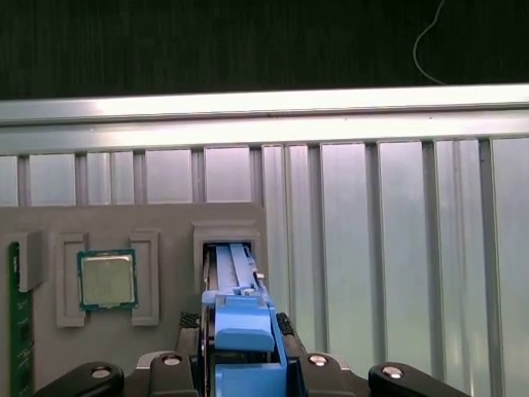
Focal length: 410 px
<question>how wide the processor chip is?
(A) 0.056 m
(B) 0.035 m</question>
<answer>(B)</answer>
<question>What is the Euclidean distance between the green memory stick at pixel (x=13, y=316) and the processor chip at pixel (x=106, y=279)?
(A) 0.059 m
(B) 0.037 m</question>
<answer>(A)</answer>
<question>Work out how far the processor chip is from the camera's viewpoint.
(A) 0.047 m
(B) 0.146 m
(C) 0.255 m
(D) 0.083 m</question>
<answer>(C)</answer>
